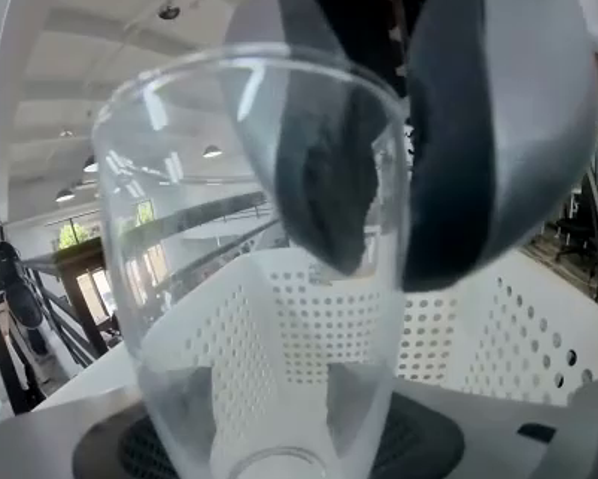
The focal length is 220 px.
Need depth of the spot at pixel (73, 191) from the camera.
404.3 cm
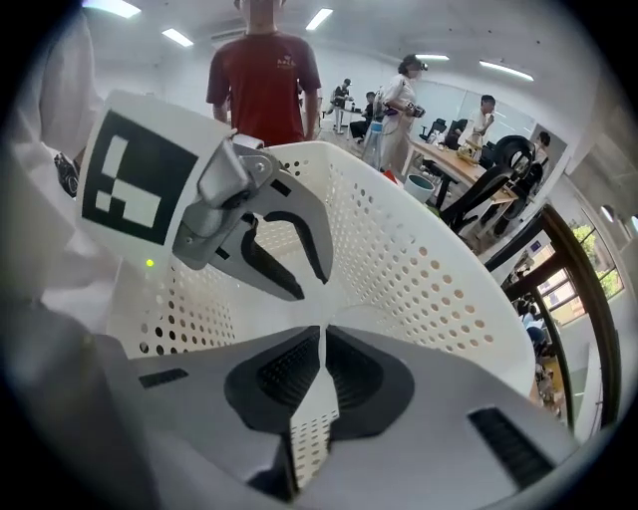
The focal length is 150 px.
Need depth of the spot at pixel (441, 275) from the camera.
11.4 cm
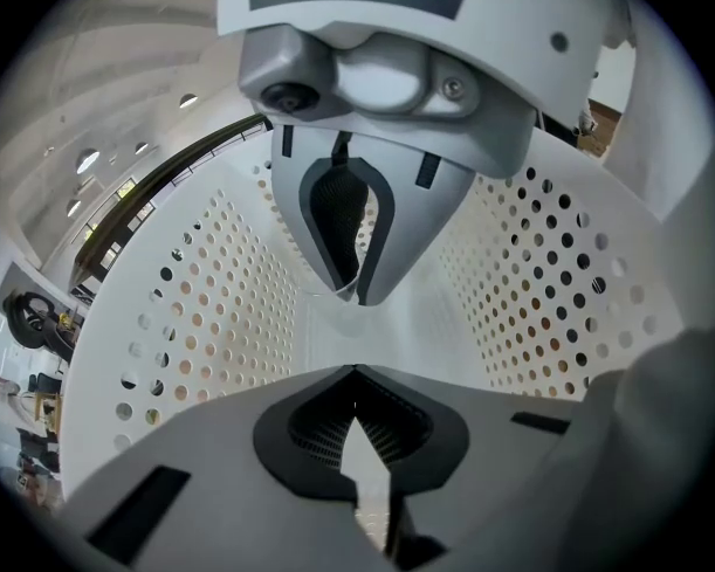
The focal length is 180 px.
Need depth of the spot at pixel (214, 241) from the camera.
12.3 cm
